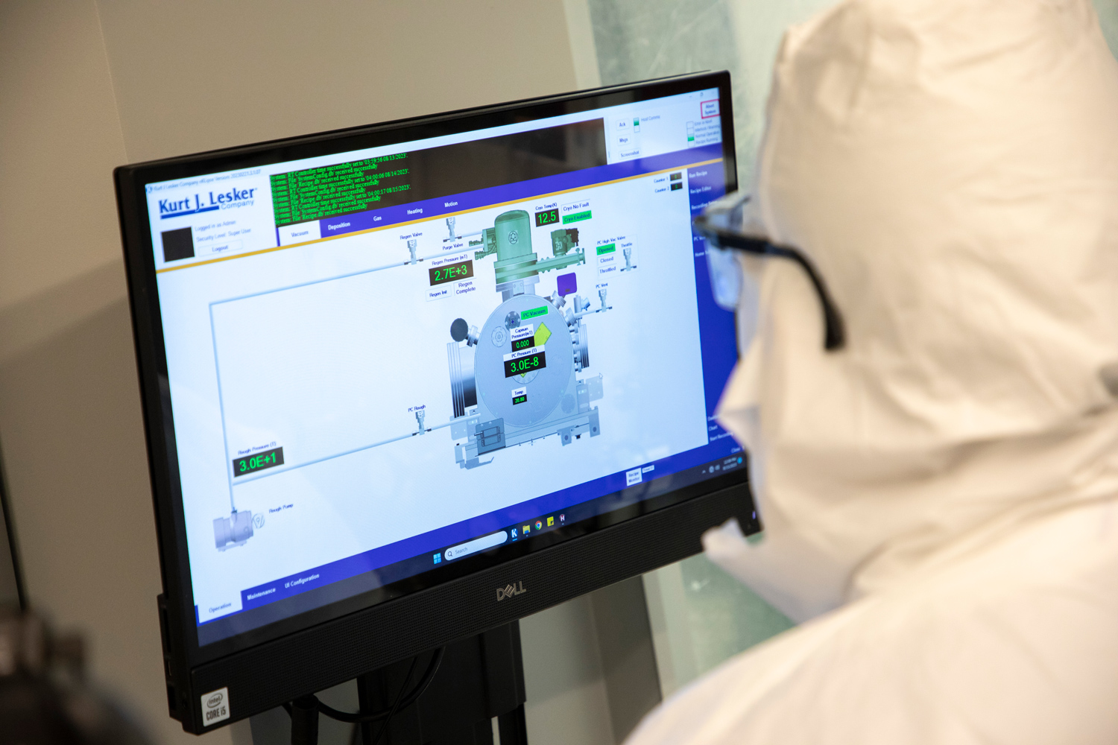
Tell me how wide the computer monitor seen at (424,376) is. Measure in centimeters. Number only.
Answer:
52.3
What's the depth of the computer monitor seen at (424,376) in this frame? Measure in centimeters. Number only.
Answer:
95.5
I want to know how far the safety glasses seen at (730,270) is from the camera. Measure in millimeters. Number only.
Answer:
791
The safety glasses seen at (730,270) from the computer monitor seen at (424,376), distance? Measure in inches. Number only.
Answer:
10.4
